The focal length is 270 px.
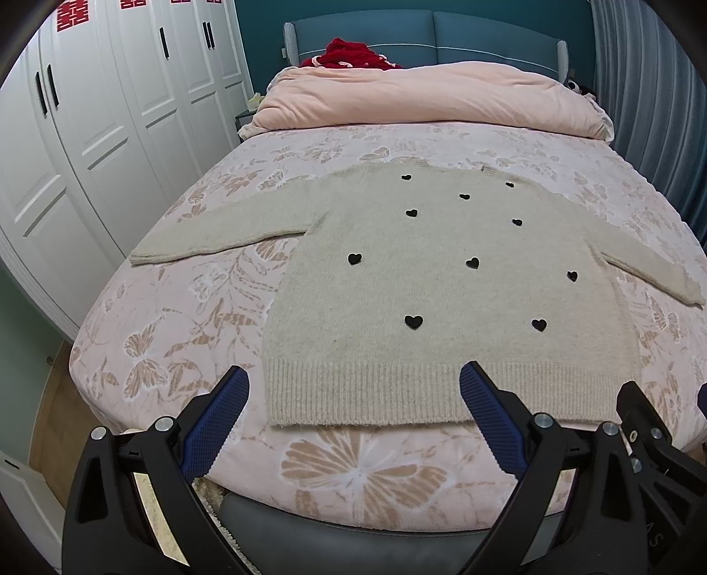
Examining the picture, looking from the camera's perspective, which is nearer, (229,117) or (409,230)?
(409,230)

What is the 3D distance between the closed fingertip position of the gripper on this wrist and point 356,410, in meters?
0.130

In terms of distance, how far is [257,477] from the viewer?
0.678 ft

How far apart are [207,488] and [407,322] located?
0.986ft

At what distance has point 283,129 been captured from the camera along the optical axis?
927mm

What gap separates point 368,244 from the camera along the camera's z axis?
1.278ft

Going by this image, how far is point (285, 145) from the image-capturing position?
78.2cm

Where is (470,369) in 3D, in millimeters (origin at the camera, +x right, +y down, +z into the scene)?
(48, 34, 101)

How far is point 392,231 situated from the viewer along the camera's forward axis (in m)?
0.406

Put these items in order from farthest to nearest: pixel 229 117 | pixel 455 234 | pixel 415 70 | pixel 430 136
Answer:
1. pixel 229 117
2. pixel 415 70
3. pixel 430 136
4. pixel 455 234

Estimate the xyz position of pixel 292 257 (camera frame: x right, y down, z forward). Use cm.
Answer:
(-9.2, -4.6, 40.6)

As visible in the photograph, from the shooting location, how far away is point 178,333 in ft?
1.043

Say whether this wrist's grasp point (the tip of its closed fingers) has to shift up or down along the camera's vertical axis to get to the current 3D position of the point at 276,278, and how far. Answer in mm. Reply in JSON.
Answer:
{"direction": "up", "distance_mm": 47}

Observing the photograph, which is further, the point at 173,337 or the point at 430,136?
the point at 430,136

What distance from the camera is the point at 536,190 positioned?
1.523ft

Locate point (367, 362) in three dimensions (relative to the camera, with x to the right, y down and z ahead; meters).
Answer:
(0.014, 0.075, 0.264)

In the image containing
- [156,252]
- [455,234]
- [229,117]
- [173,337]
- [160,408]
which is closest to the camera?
[160,408]

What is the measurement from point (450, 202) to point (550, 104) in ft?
3.618

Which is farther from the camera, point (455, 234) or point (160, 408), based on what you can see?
point (455, 234)

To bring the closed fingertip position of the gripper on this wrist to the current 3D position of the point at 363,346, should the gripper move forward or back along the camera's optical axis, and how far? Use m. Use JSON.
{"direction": "forward", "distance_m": 0.148}

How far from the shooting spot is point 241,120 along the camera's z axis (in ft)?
5.214

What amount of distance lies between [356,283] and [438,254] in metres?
0.123

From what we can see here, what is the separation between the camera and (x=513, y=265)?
0.333m

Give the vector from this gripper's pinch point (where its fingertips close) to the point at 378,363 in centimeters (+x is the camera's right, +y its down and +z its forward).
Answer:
(2.5, 4.1, 13.2)

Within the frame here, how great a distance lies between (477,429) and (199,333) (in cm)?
34.7

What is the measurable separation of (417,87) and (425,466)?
1.100m

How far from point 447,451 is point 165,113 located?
1715 mm
